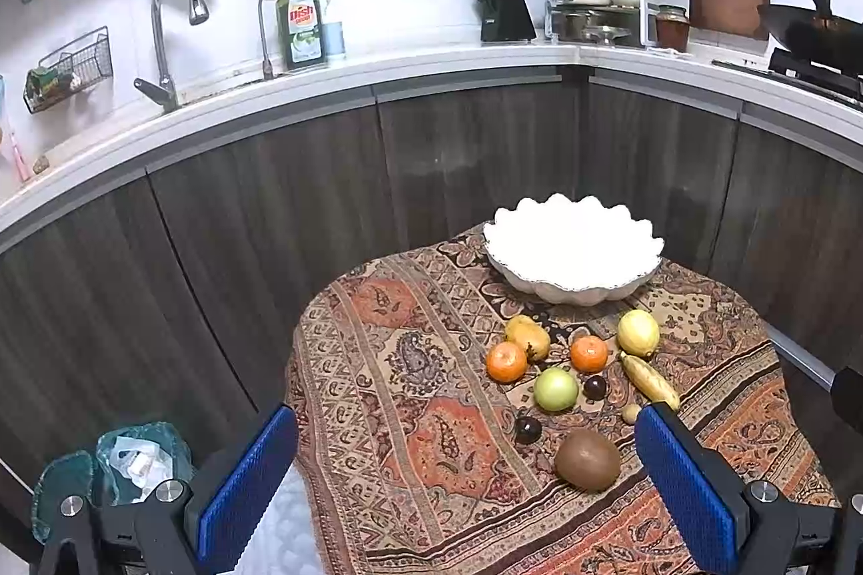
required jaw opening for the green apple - 5.1 centimetres
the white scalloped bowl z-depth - 69.2 centimetres
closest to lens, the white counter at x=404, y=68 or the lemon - the lemon
